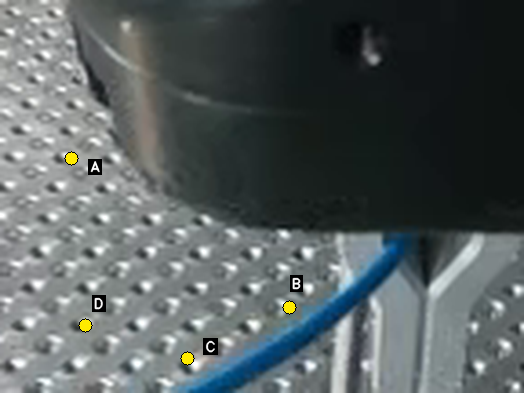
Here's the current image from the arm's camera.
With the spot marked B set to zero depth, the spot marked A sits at 7.4 centimeters.
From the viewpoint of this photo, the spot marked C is 38.3 centimeters away.
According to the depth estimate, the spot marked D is 40.0 centimeters from the camera.
